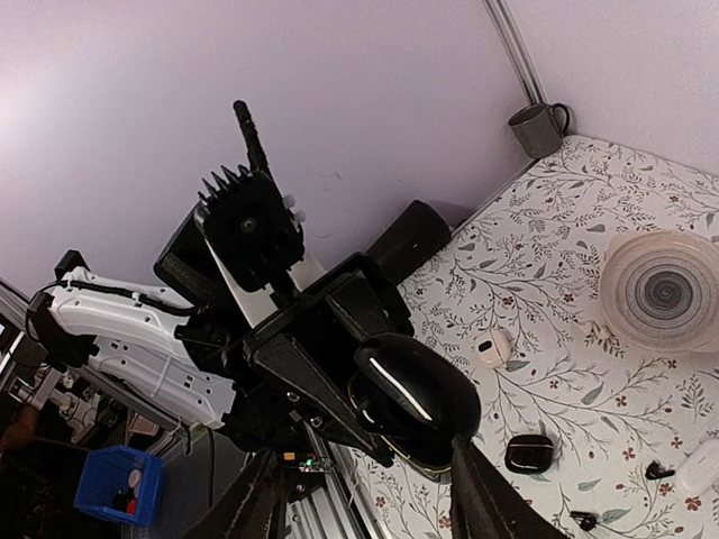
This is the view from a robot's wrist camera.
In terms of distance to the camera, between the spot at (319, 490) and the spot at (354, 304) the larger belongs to the spot at (319, 490).
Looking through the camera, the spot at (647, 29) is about 36.7 cm away.
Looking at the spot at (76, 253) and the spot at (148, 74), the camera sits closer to the spot at (76, 253).
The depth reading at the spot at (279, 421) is 20.2 cm.
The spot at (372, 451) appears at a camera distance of 13.0 cm.
